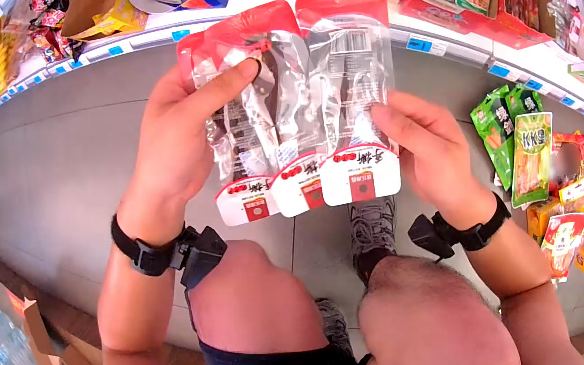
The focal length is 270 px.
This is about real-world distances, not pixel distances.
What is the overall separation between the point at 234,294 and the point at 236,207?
0.401 feet

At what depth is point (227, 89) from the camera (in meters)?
0.18

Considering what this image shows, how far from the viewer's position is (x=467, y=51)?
427 mm

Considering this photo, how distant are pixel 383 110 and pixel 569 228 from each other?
75.4 centimetres

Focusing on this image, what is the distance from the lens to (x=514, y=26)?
0.971 feet

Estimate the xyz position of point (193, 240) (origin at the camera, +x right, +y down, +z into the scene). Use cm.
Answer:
(-9.5, 5.2, 24.4)

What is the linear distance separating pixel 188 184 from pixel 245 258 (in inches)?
6.37

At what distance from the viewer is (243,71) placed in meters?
0.19

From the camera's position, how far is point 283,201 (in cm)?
24.2

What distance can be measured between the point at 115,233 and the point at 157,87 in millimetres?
132

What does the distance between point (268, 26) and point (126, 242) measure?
21.2 cm

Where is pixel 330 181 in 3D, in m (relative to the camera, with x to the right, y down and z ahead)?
(0.032, -0.001, 0.225)

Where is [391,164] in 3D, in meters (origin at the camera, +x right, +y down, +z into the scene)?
(0.084, -0.017, 0.223)

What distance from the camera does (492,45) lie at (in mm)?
406

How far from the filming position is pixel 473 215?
225 millimetres

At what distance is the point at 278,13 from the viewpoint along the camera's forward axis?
0.18 metres

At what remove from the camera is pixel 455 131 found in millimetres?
192
